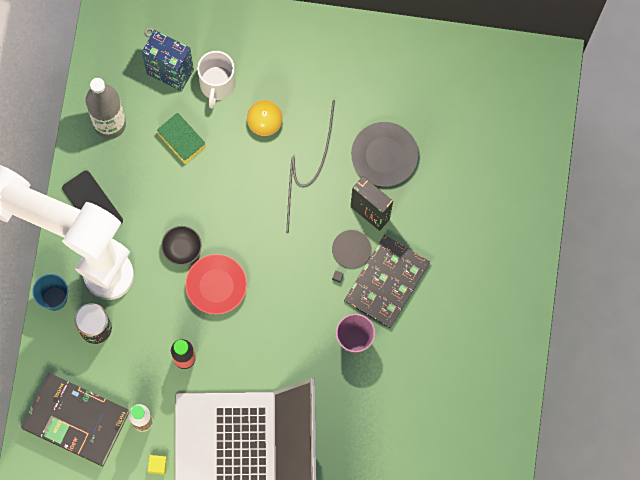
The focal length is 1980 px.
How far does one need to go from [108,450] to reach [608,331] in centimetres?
144.9

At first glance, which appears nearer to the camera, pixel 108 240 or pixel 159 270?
pixel 108 240

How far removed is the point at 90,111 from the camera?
14.631 feet

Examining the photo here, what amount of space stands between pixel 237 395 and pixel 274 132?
618 millimetres

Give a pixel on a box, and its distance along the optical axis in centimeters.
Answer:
[168,60], 451.1 centimeters

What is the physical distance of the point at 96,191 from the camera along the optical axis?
4.602 metres

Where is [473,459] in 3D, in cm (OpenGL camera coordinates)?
(34.7, -49.6, -447.8)

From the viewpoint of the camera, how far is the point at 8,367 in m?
5.134

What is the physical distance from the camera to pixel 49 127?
17.330ft

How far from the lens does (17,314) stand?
516.6cm

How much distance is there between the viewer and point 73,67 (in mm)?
4678

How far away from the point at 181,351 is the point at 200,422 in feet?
0.651

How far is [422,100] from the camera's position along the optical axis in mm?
4669

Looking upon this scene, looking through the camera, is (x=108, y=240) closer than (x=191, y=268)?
Yes

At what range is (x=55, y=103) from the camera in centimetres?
529.8

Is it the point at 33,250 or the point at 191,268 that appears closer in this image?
the point at 191,268

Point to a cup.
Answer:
(355, 333)

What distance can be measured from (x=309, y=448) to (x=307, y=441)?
0.75 inches

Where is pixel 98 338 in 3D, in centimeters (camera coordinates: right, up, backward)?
(-49.9, -22.2, -446.8)
